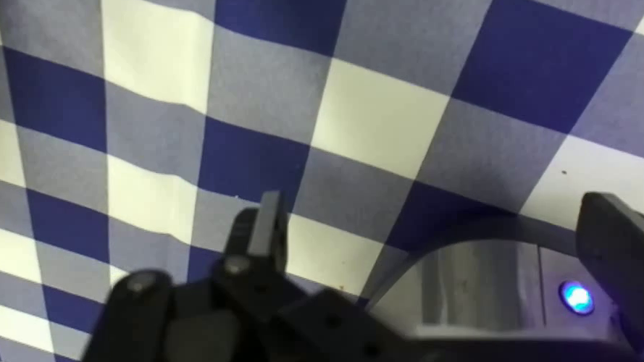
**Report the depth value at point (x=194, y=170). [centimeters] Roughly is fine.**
The depth is 24 cm.

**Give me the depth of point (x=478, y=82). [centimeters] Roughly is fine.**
Approximately 18 cm.

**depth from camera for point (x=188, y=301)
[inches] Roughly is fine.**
Depth: 4 in.

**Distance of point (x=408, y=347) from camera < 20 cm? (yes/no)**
yes

